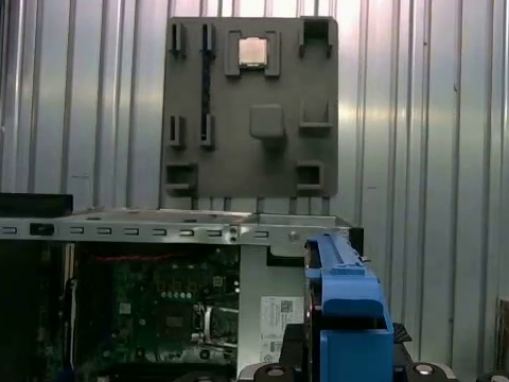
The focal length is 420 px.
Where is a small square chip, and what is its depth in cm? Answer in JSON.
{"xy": [253, 51], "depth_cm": 49.9}
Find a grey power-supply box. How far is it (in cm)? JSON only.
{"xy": [277, 316], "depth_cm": 35.4}
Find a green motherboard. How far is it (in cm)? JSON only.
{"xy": [153, 309], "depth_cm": 49.1}
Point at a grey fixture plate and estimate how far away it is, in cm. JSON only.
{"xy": [232, 157], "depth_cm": 50.9}
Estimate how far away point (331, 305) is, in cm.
12.2
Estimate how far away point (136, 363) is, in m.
0.489
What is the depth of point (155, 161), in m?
0.514
